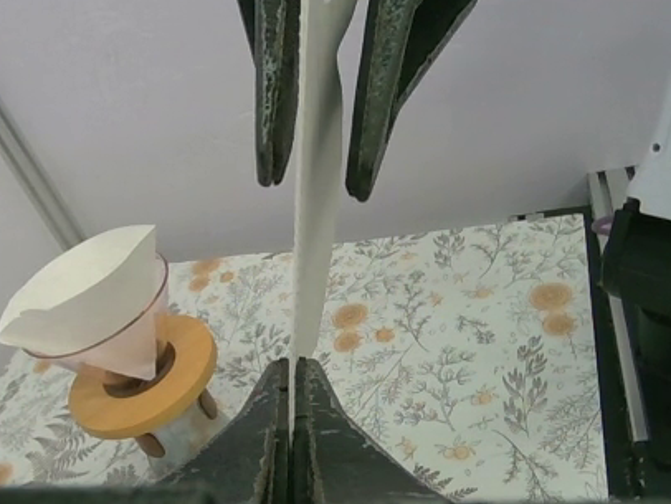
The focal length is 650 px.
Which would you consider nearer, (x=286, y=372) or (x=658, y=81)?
(x=286, y=372)

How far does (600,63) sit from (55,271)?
57.7cm

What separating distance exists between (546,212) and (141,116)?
51.7cm

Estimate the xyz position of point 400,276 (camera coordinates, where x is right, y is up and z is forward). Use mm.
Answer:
(72, -28, 723)

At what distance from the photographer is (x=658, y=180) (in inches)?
16.89

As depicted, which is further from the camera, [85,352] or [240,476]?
[85,352]

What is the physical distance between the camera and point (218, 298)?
792 mm

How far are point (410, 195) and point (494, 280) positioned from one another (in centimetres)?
20.2

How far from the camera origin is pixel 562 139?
75.5cm

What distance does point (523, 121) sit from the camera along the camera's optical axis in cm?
75.0

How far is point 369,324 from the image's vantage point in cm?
67.1

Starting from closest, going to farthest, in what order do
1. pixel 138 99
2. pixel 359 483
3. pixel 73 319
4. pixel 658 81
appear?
pixel 359 483, pixel 73 319, pixel 658 81, pixel 138 99

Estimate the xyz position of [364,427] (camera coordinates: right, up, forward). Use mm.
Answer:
(25, -153, 560)

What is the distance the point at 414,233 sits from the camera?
86.2cm

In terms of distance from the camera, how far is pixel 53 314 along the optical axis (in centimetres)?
39.3

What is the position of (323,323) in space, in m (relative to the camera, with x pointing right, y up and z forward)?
(-0.014, -0.077, 0.695)

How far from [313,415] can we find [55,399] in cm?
70.8

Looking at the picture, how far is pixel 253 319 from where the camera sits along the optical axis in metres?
0.736

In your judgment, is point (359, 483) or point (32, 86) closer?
point (359, 483)

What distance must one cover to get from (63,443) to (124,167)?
1.289 ft

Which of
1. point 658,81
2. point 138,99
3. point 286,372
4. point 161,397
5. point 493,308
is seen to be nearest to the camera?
point 286,372

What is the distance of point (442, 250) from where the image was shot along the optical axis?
2.426 ft

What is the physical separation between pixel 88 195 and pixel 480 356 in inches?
24.45
